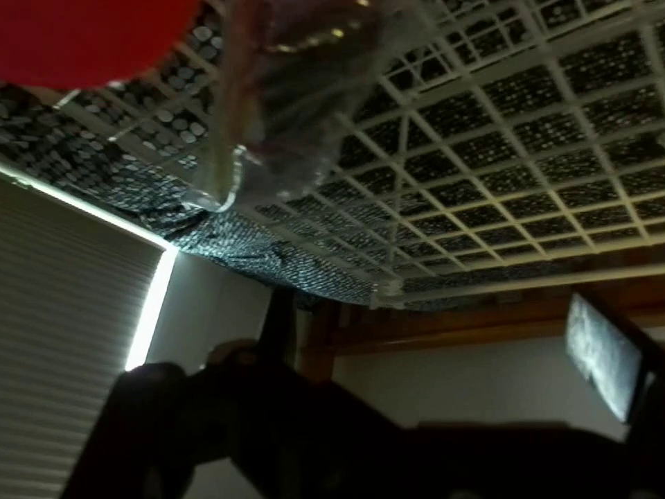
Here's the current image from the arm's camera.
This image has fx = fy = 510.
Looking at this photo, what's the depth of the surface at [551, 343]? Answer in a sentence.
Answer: The surface at [551, 343] appears at a camera distance of 99.9 cm.
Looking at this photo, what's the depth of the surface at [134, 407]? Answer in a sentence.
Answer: The surface at [134, 407] appears at a camera distance of 9.7 cm.
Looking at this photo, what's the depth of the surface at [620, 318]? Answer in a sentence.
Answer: The surface at [620, 318] appears at a camera distance of 13.5 cm.
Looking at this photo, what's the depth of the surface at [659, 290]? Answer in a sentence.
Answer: The surface at [659, 290] appears at a camera distance of 84.0 cm.
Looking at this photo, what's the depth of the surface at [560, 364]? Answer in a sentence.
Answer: The surface at [560, 364] appears at a camera distance of 96.8 cm.
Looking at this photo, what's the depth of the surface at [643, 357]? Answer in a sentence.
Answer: The surface at [643, 357] appears at a camera distance of 12.4 cm.
